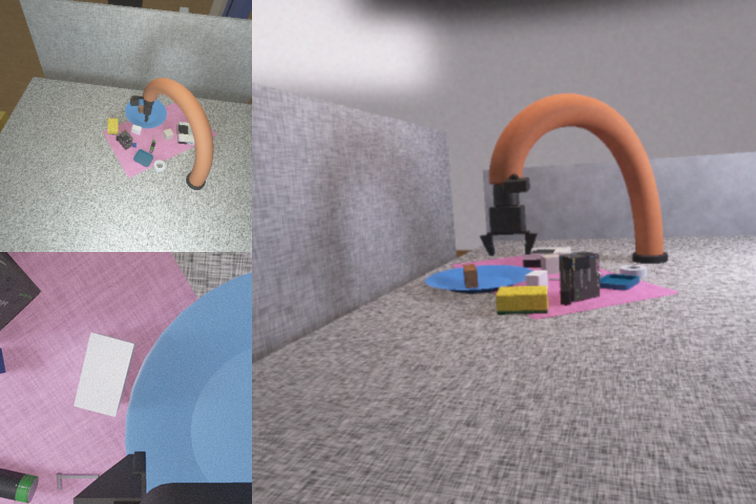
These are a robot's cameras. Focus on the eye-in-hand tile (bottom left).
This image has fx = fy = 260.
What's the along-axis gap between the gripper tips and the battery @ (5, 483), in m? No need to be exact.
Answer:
~0.05 meters
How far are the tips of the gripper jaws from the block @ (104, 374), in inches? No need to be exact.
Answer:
~3 inches
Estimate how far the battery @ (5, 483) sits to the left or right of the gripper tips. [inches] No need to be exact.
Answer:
left 6 inches
